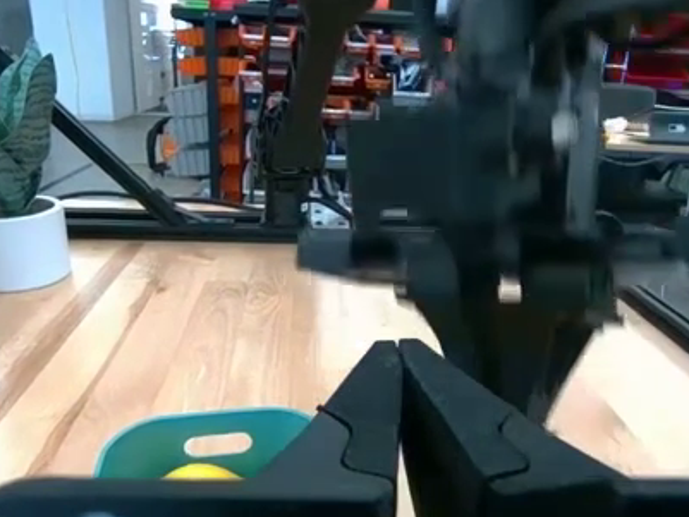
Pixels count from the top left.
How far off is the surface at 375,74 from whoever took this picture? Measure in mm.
approximately 2206 millimeters
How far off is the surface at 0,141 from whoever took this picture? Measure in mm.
approximately 492 millimeters
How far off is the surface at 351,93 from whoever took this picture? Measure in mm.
approximately 2226 millimeters
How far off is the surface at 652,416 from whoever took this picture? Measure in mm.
approximately 385 millimeters
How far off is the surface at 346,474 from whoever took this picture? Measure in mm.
approximately 58 millimeters
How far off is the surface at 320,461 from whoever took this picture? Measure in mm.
approximately 61 millimeters
